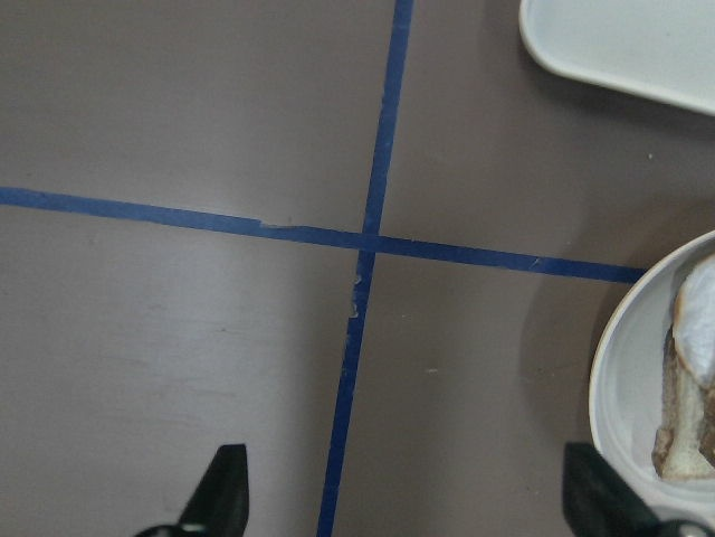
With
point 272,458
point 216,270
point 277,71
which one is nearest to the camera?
point 277,71

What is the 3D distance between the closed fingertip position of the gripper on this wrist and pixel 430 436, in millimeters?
176

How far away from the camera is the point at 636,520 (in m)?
0.110

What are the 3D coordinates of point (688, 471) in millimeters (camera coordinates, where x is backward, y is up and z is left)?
(-316, -125, -201)

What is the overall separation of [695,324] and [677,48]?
154 millimetres

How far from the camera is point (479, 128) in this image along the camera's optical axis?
0.954 feet

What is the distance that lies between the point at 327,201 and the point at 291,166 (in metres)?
0.029

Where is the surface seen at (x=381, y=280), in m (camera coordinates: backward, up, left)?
(-0.306, -0.007, -0.011)

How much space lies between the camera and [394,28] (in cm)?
27.9

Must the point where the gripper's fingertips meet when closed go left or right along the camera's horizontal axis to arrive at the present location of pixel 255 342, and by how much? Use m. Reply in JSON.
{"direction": "left", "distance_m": 0.076}

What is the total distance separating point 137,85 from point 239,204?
8.3 centimetres

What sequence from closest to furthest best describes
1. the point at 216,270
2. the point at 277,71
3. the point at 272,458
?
the point at 277,71 < the point at 216,270 < the point at 272,458

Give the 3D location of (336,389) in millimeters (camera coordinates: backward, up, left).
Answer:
(-319, -75, 16)

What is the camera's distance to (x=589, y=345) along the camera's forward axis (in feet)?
1.045

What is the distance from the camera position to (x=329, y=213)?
298 millimetres

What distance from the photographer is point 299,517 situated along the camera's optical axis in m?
0.335

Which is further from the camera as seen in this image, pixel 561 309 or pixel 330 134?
pixel 561 309

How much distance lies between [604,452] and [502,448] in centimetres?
6.0

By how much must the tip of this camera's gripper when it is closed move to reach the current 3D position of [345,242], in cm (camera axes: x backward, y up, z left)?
(-14.1, 7.3, 2.2)

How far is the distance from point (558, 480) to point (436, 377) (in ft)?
0.358

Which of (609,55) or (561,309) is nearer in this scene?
(609,55)

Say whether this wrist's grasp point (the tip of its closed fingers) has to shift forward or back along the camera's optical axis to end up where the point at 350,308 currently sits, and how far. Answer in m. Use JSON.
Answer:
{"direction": "forward", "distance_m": 0.149}

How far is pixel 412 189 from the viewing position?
0.972ft

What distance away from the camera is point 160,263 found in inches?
11.82

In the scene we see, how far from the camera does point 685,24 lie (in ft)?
0.925

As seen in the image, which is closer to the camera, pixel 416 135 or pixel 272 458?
pixel 416 135

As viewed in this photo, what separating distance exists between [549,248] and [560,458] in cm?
13.8
